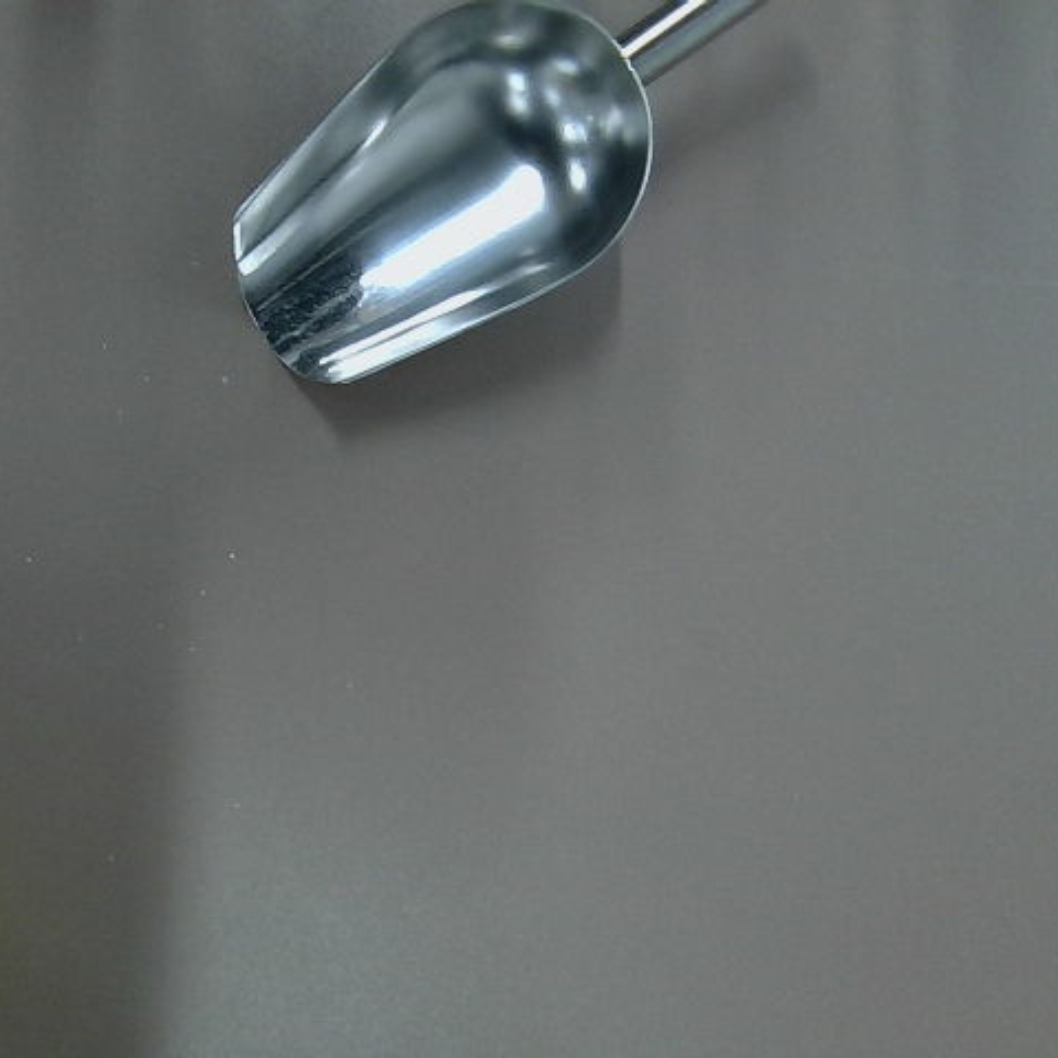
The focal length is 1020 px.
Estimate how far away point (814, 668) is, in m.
0.368
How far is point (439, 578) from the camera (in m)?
0.363
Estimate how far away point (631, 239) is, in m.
0.371
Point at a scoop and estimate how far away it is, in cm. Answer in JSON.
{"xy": [455, 199], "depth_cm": 34.6}
